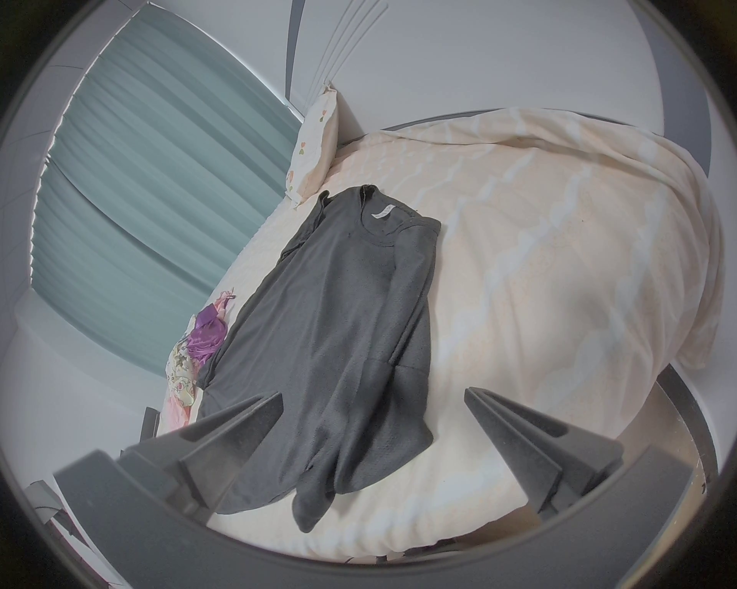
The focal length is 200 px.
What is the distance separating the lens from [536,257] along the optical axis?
10.7cm

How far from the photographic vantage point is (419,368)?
0.121m

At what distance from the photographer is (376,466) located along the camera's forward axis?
9.8 cm

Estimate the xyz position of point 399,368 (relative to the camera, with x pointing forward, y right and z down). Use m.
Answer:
(0.121, 0.020, 0.047)

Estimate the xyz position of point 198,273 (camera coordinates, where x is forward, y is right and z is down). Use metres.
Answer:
(1.425, -1.496, -0.182)

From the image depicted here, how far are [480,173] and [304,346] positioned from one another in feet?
0.937

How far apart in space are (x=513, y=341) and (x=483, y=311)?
2.7 centimetres

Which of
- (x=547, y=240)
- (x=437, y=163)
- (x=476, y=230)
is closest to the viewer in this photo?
(x=547, y=240)

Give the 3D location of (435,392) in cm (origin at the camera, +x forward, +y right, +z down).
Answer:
(11.1, 4.1, 6.0)

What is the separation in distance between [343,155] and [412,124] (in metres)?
0.376

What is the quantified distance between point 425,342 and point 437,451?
0.069 meters

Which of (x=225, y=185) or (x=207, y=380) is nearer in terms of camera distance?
(x=207, y=380)

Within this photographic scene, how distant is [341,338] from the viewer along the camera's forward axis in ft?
0.605

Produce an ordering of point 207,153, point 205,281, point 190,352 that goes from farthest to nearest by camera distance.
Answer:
point 205,281 → point 207,153 → point 190,352

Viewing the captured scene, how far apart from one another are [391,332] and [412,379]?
34 millimetres

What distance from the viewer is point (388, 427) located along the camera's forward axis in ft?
0.361

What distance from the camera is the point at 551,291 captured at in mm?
94

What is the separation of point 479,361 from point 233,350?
424 mm

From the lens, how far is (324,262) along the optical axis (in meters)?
0.288

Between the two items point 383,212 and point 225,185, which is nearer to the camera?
point 383,212

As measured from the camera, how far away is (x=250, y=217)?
54.67 inches

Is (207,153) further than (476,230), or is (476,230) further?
(207,153)

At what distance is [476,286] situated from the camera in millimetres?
129
